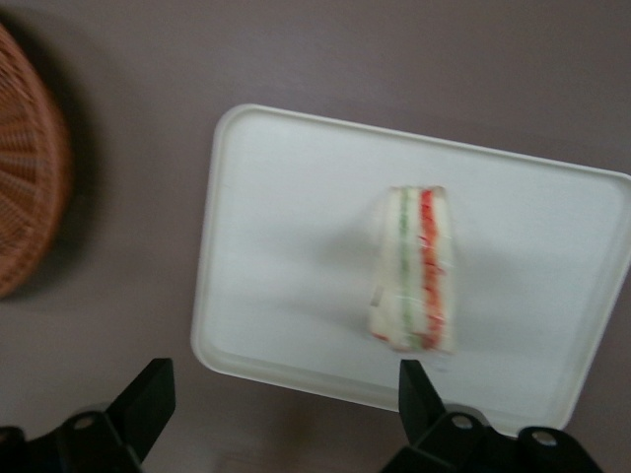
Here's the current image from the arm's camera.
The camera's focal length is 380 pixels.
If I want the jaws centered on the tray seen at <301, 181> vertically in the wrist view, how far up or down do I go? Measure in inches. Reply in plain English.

In tool coordinates, the vertical delta from the gripper's pointing axis to the tray seen at <301, 181> is 2.9 in up.

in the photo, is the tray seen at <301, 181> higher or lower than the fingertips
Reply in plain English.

The tray seen at <301, 181> is higher in the photo.

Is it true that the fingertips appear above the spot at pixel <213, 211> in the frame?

No.

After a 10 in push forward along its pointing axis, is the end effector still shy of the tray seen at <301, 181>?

no

